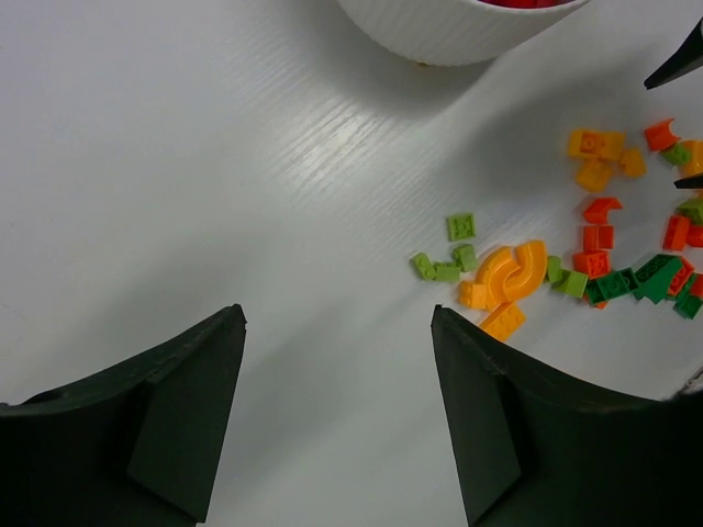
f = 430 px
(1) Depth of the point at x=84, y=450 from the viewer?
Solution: 2.5 inches
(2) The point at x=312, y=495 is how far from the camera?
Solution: 10.8 inches
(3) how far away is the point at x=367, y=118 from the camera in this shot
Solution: 9.9 inches
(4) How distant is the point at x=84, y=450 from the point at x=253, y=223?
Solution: 7.5 inches
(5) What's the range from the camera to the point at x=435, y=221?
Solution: 10.6 inches
